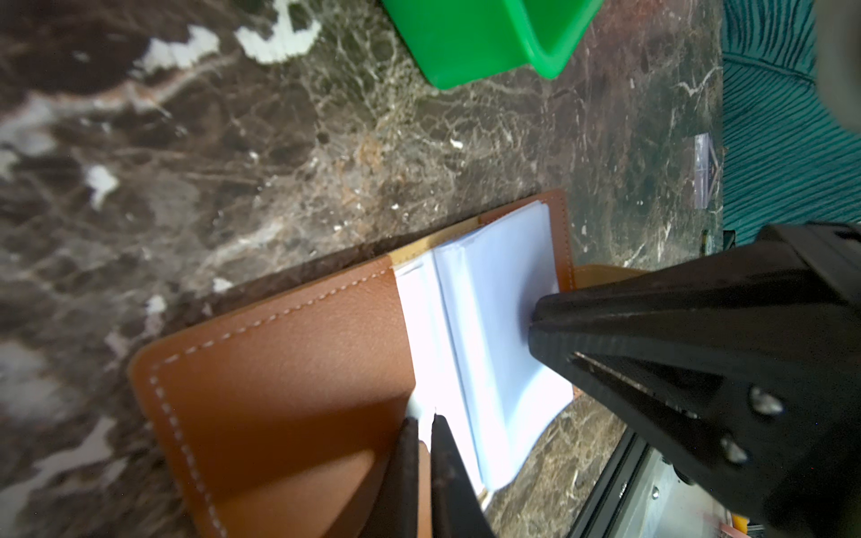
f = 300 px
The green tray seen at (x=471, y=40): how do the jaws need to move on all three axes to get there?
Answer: 0.5 inches right; 3.9 inches up; 1.2 inches forward
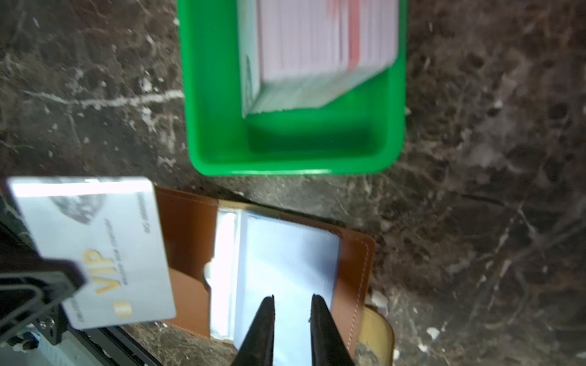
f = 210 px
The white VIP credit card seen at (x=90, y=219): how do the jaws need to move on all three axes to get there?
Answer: 3.6 inches left; 1.3 inches up; 0.7 inches forward
